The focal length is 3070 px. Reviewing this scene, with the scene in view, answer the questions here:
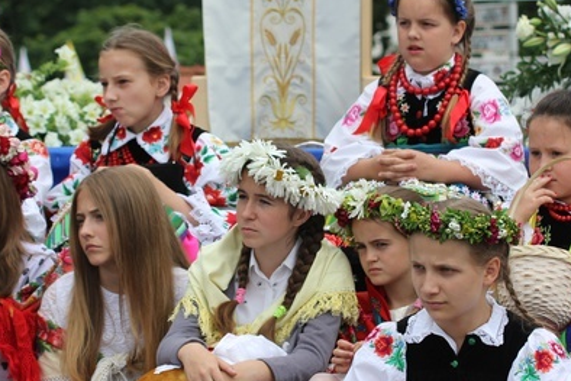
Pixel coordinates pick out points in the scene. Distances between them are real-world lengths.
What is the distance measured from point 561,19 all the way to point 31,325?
13.9 feet

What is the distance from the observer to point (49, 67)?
16250 millimetres

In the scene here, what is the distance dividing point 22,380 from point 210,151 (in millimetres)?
2115

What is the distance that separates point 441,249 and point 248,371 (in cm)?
91

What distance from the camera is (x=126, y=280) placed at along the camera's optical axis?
10132 mm

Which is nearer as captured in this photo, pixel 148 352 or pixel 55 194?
pixel 148 352

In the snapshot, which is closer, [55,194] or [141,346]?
[141,346]

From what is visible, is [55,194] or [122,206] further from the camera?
[55,194]

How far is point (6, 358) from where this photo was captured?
397 inches

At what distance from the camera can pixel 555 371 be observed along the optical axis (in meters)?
8.40

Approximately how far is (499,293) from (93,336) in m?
1.56

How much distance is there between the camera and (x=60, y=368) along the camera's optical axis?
10046mm

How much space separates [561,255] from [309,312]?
873 mm

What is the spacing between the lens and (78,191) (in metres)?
10.3

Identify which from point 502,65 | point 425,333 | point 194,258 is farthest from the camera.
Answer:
point 502,65

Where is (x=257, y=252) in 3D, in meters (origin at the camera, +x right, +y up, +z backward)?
(-0.09, -0.20, -10.00)

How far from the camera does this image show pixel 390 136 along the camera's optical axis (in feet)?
38.4

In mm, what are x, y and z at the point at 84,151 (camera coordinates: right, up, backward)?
(-791, 154, -12084)

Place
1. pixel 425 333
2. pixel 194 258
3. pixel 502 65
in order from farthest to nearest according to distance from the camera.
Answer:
1. pixel 502 65
2. pixel 194 258
3. pixel 425 333

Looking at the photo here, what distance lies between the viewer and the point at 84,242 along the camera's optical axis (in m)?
10.1

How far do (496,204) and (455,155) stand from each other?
0.28 m

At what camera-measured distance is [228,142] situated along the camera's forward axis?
13757 millimetres

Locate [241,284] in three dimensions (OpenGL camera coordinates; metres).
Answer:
(-0.14, -0.31, -9.97)
